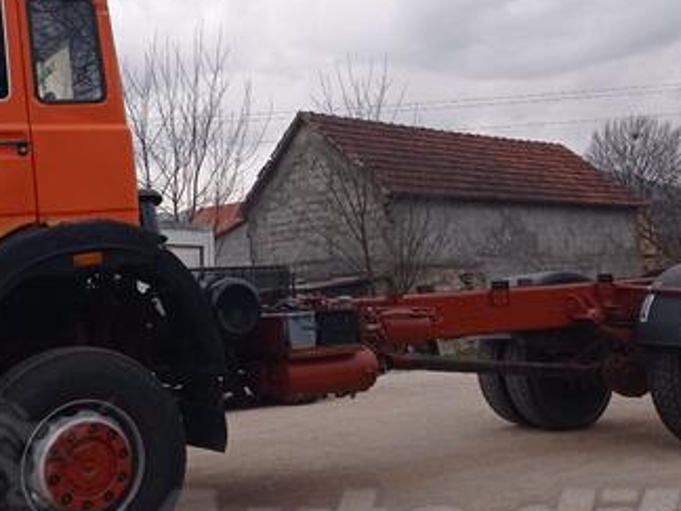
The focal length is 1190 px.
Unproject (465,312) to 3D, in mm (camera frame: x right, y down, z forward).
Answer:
(879, 398, 8496)

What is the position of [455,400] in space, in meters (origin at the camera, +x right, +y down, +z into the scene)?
(1.26, 1.60, 13.31)

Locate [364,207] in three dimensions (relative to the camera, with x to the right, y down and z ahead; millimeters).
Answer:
(513, -1043, 25588)

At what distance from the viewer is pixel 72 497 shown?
582cm

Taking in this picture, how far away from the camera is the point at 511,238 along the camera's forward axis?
28.5m

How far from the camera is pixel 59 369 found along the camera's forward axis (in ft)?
19.2

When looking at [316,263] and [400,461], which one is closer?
[400,461]

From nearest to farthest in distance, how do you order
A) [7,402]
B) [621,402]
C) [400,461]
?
[7,402]
[400,461]
[621,402]

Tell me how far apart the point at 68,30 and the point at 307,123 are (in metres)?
21.4

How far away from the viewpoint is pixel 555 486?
7826mm

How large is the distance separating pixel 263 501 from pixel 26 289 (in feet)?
8.13

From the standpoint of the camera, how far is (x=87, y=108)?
626cm

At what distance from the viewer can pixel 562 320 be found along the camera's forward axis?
911cm

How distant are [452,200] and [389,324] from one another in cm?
1903

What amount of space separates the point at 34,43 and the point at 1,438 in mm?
2080

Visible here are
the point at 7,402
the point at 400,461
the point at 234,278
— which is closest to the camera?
the point at 7,402

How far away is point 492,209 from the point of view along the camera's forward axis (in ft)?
92.1

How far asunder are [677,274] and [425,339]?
2425mm

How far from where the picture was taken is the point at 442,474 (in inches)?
335

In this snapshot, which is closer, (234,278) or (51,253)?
(51,253)

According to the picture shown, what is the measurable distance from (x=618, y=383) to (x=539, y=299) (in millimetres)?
1097

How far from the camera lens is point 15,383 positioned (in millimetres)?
5772
